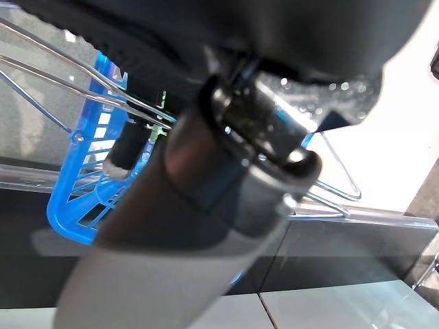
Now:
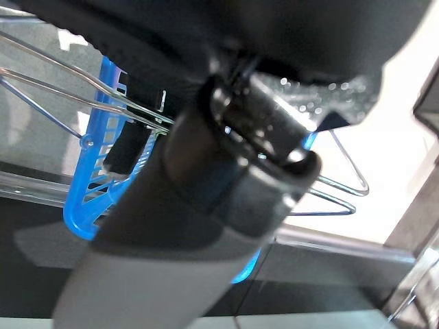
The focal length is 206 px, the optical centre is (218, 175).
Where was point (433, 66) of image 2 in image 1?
out of view
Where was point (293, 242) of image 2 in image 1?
[311, 217]
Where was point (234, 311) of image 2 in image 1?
[258, 288]
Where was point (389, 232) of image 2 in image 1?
[411, 199]
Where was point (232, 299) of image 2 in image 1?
[255, 276]
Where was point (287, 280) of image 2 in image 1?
[308, 255]
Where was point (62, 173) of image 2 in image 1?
hidden
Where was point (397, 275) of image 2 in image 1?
[420, 244]
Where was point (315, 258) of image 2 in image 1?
[335, 231]
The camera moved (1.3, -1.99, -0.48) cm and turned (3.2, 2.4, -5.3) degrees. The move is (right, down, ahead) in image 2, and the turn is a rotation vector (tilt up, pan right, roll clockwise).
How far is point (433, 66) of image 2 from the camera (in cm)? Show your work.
Same point in image 1: out of view, so can't triangulate
Depth by eye ≈ 73.2 cm
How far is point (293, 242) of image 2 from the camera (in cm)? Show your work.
Same point in image 1: (311, 217)
Lens distortion: small
With the camera's turn undone = (311, 217) rotated by (-3.2, -2.4, 5.3) degrees = (297, 236)
Disparity in y = 236 - 242 = -6 px, too small to triangulate
Depth by eye ≈ 62.1 cm
